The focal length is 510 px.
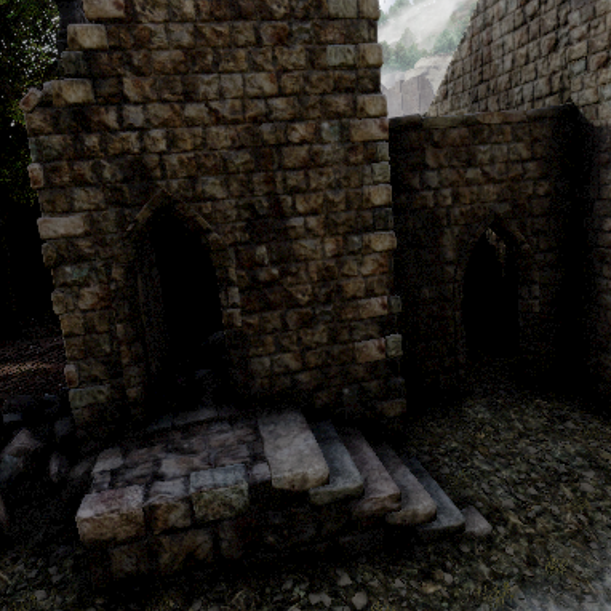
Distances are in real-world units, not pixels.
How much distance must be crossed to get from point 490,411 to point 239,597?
21.9ft

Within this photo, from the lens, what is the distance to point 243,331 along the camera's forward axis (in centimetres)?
937

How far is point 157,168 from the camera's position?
8.49m

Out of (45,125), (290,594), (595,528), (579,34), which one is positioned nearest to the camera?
(290,594)

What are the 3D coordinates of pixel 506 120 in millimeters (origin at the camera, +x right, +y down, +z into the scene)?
(4329, -4008, 10712)

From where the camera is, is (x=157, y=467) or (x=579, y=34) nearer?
(x=157, y=467)

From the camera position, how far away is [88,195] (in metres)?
8.37

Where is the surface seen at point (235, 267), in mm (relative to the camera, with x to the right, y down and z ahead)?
(-1234, -700, 9104)

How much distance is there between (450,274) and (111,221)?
7.01 m

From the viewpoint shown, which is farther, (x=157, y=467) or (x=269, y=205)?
(x=269, y=205)

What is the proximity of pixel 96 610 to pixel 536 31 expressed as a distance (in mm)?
14593

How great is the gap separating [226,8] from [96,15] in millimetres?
2035

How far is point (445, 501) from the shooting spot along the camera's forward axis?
8666 mm

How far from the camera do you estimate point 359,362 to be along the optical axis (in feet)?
32.4

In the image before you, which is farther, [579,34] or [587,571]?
[579,34]

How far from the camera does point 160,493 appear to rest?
742 cm

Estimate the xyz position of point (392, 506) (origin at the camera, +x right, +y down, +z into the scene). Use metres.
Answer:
(1.33, 3.01, 7.96)

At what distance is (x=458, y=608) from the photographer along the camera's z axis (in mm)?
7260

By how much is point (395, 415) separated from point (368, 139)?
534 cm

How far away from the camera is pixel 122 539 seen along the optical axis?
23.6ft

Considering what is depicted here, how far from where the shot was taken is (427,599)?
7379 millimetres

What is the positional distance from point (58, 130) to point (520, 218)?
30.8ft

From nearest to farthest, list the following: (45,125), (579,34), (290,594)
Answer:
(290,594) < (45,125) < (579,34)
